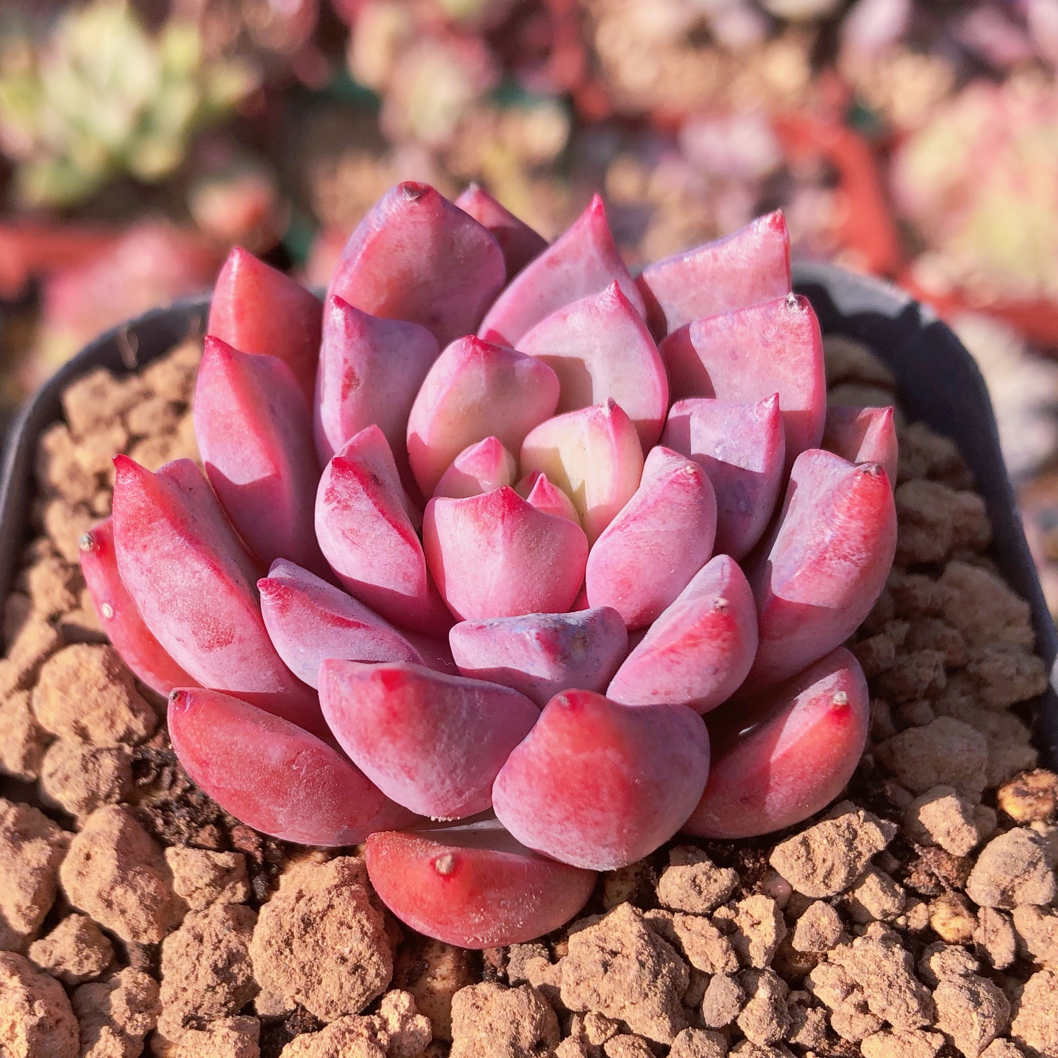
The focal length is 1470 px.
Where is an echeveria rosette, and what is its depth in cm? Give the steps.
Location: (510, 558)
Endpoints: (104, 608), (891, 507)
Apparent size = √((891 − 104)² + (608 − 507)²) = 793 px
Actual size ≈ 5.8 cm
Distance from the camera = focal length × actual size ÷ apparent size = 1470 × 5.8 ÷ 793 = 10.8 cm
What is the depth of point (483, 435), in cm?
11.6
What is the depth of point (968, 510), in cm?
13.5
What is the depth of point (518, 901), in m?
0.105
